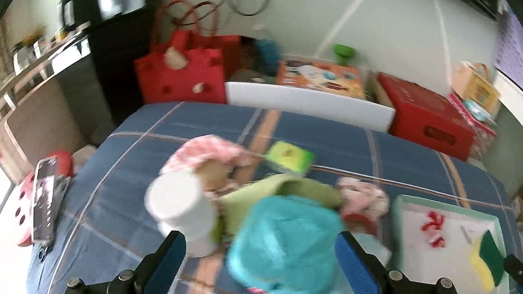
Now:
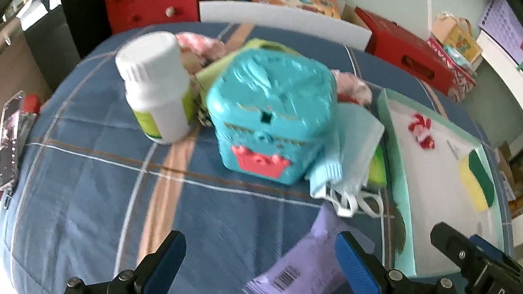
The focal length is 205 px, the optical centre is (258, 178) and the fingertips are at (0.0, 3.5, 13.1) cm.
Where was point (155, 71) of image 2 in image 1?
[184, 220]
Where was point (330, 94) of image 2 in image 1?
[335, 253]
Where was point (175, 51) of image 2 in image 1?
[201, 202]
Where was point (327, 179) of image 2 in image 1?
out of view
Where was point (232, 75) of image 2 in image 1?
[250, 238]
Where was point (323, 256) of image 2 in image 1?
out of view
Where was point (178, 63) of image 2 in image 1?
[204, 208]
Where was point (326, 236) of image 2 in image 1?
out of view
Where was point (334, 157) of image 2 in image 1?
out of view
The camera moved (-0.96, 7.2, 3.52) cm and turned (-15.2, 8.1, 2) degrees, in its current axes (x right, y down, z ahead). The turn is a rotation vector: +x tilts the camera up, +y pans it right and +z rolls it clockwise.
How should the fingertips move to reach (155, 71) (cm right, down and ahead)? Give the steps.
In image 1: (184, 220)
Lens distortion: too large to triangulate
Depth by eye ≈ 11.6 cm
Right of the camera ≈ -7.3 cm
Down from the camera ≈ -7.5 cm
From the fingertips = (right, down, depth) - fingertips = (-7.3, -7.5, 11.6) - (0.0, 3.5, 13.1) = (-7.3, -11.0, -1.5) cm
Between the fingers? no
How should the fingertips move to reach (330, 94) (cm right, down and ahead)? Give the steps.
In image 1: (335, 253)
Lens distortion: too large to triangulate
Depth by eye ≈ 11.9 cm
Right of the camera ≈ 4.6 cm
Down from the camera ≈ -5.4 cm
From the fingertips = (right, down, depth) - fingertips = (4.6, -5.4, 11.9) - (0.0, 3.5, 13.1) = (4.6, -8.9, -1.2) cm
Between the fingers? no
